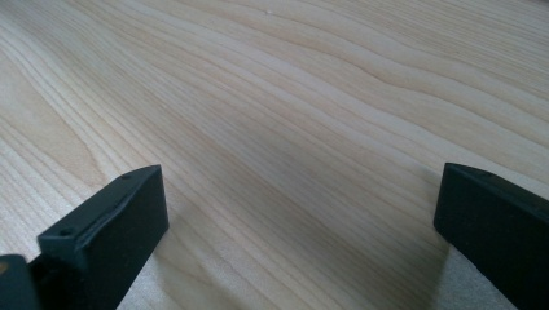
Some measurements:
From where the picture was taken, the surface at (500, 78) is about 110 mm away.
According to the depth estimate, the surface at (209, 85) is 108 mm from the camera.
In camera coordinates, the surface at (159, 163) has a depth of 92 mm.
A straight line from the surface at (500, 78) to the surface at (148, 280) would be 143 mm long.
